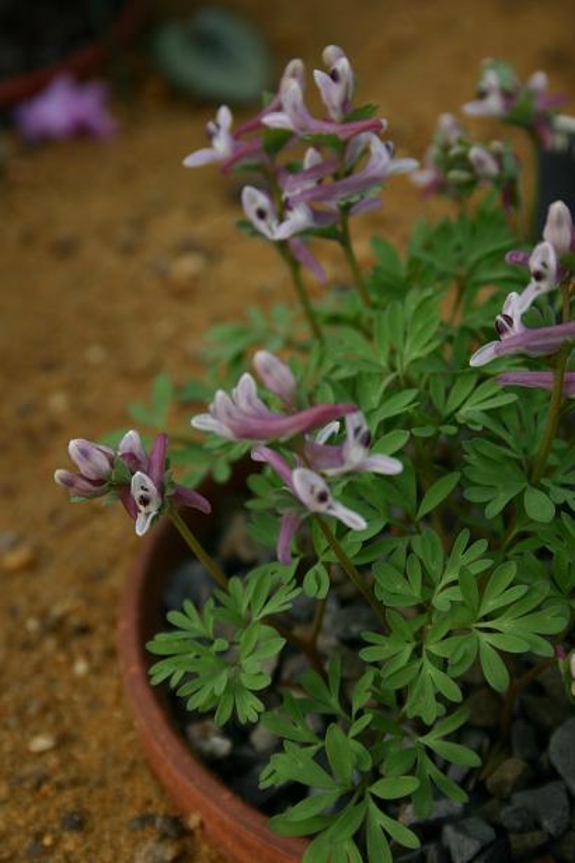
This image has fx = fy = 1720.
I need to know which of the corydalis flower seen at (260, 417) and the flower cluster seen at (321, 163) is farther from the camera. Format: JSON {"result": "flower cluster"}
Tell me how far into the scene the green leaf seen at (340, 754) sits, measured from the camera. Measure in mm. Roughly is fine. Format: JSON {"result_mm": 250}
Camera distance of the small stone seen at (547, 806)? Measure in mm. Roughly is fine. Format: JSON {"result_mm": 265}
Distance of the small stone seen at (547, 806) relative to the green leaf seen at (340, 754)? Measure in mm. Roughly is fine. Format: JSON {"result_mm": 37}
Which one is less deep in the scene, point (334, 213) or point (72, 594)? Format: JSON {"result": "point (334, 213)"}
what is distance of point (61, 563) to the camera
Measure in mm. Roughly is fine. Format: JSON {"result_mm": 366}
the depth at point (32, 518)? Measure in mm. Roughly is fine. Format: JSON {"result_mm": 384}
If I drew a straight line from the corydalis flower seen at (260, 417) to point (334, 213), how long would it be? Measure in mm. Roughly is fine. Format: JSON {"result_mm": 57}
